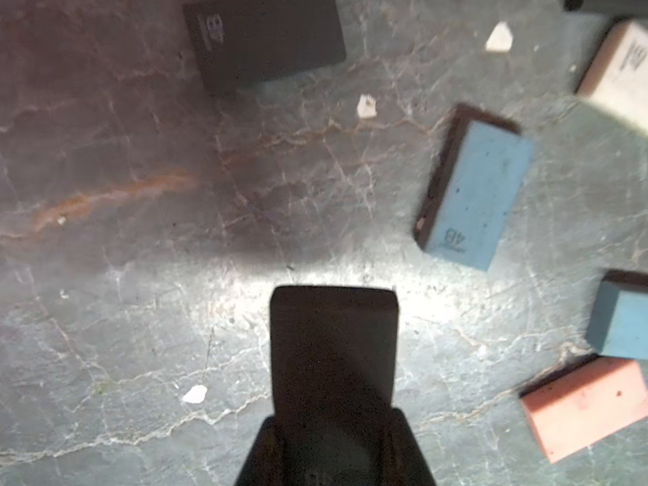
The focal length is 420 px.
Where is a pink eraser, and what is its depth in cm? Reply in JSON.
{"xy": [598, 399], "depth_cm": 16.0}
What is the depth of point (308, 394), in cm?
8.3
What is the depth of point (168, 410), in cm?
15.7
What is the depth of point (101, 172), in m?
0.138
